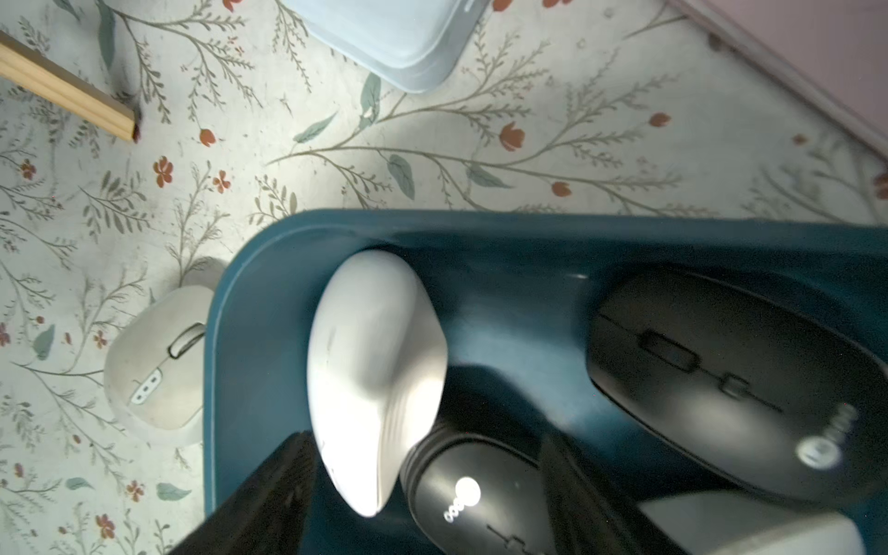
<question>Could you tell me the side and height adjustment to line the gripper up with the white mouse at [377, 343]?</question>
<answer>left by 20 mm; up by 16 mm</answer>
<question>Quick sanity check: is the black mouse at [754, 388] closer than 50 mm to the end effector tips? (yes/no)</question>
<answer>no</answer>
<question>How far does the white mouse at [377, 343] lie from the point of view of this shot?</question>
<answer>112 mm</answer>
